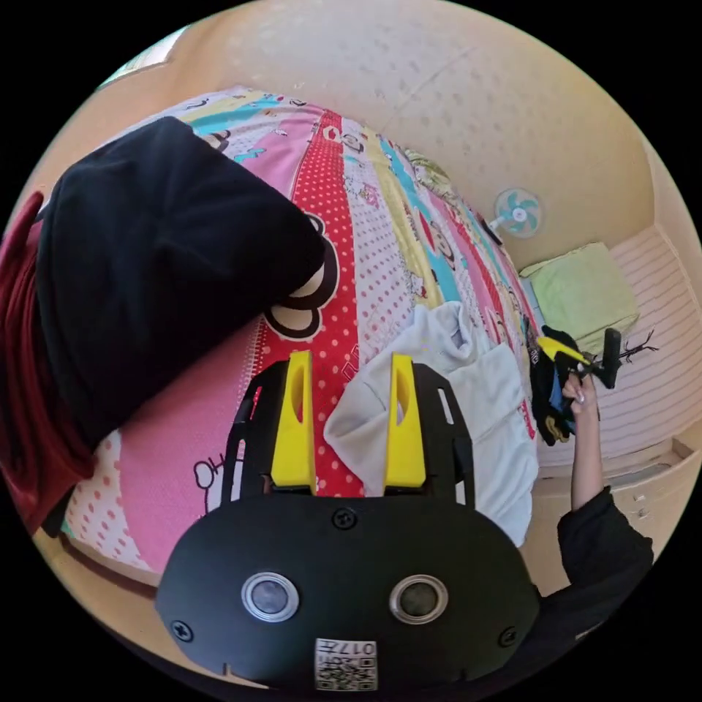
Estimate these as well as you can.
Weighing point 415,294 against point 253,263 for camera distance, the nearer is point 253,263.
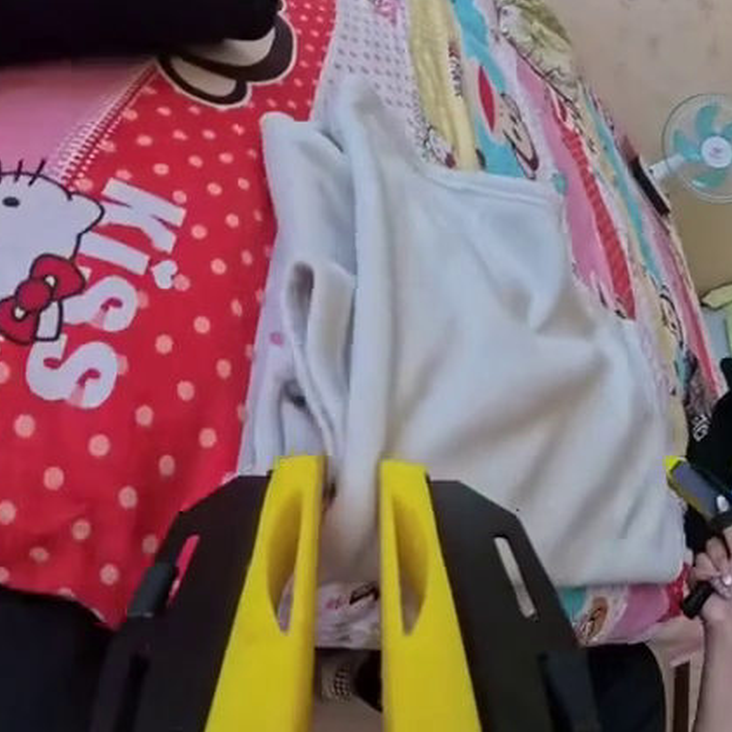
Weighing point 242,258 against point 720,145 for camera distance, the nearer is point 242,258.
